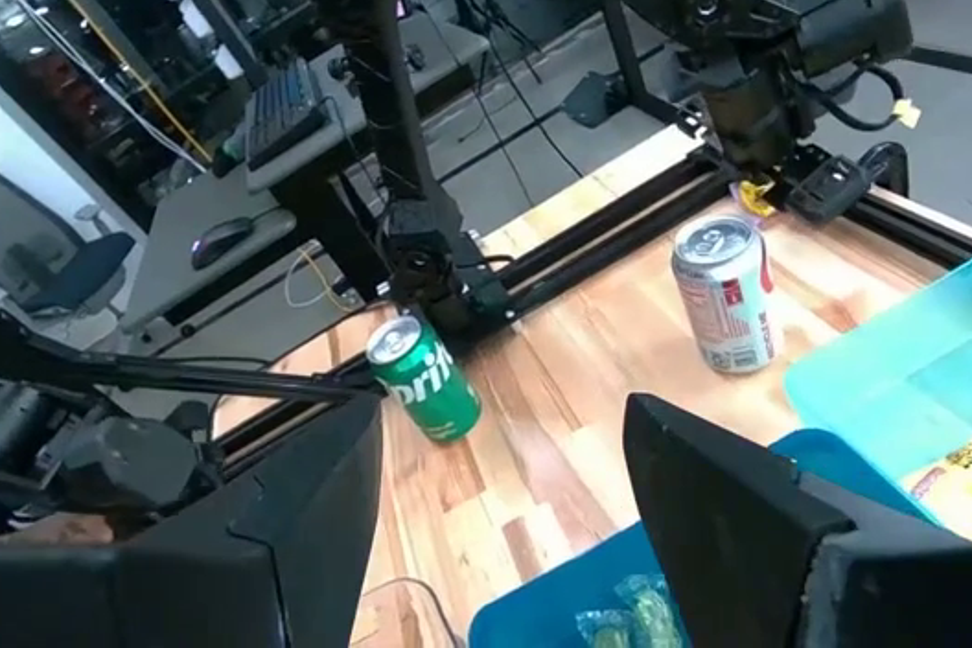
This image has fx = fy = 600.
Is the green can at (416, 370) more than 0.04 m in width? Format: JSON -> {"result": true}
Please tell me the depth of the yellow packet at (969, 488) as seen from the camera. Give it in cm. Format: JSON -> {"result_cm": 34.2}
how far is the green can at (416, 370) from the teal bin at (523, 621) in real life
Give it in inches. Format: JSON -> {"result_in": 8.4}
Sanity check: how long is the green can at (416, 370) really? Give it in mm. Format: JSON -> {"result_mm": 130}
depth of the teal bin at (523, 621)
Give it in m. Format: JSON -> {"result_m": 0.386}
